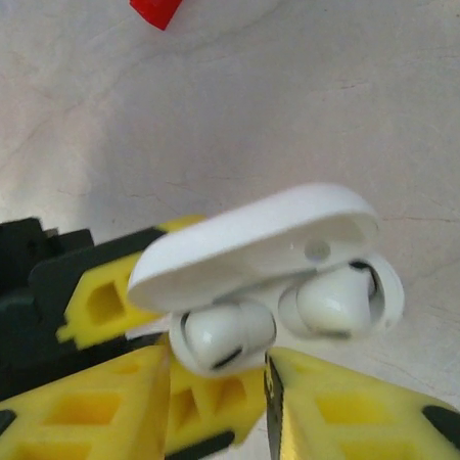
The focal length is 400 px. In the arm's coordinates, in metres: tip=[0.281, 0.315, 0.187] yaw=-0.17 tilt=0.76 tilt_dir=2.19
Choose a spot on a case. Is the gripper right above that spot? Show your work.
Case: pixel (256, 230)
Where the gripper would land: (230, 360)
Error right in the image ≈ 0.013 m
Error up in the image ≈ 0.031 m
Image right, in the arm's axes = (cos(yaw), sin(yaw)) = (cos(-0.17), sin(-0.17)) = (0.986, -0.169)
Image up, in the arm's axes = (-sin(yaw), cos(yaw)) = (0.169, 0.986)
Move = error right · image right + error up · image up = 0.013 · (0.986, -0.169) + 0.031 · (0.169, 0.986) = (0.018, 0.028) m
Goal = tip + move = (0.281, 0.315) + (0.018, 0.028) = (0.299, 0.343) m
Distance to move = √(0.018² + 0.028²) = 0.033 m
Lined up (within 0.02 m)? 0.033 ≥ 0.02, so no
